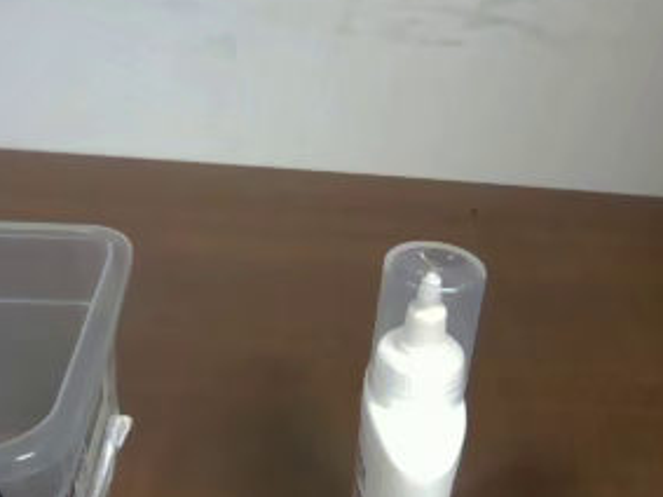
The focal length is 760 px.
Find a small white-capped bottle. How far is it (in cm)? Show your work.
Position in the image: (436, 275)
Edges: (359, 441), (459, 454)
Apparent size = √((459 − 359)² + (454 − 441)²) = 101 px
Physical size ≈ 2.9 cm
Depth = focal length × physical size ÷ apparent size = 760 × 2.9 ÷ 101 = 21.8 cm
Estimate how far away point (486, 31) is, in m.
0.570
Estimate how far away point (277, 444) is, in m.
0.348
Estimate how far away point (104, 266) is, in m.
0.301
